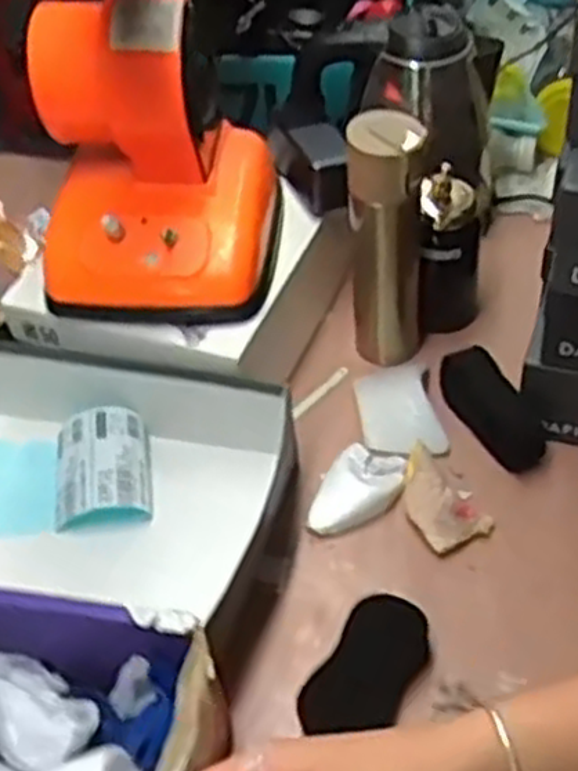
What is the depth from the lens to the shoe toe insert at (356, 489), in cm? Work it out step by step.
Edges: (362, 443), (321, 537)
Real size across the view: about 9.0 cm
Size in the image = sqrt((362 - 321)^2 + (537 - 443)^2) = 103 px
Focal length: about 960 px
Distance from the camera = focal length * real size / size in the image = 960 * 9.0 / 103 = 83.9 cm
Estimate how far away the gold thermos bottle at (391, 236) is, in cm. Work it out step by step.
Edges: (385, 109), (385, 366)
Real size across the view: about 23.4 cm
Size in the image = 366 - 109 = 257 px
Distance from the camera = focal length * real size / size in the image = 960 * 23.4 / 257 = 87.4 cm
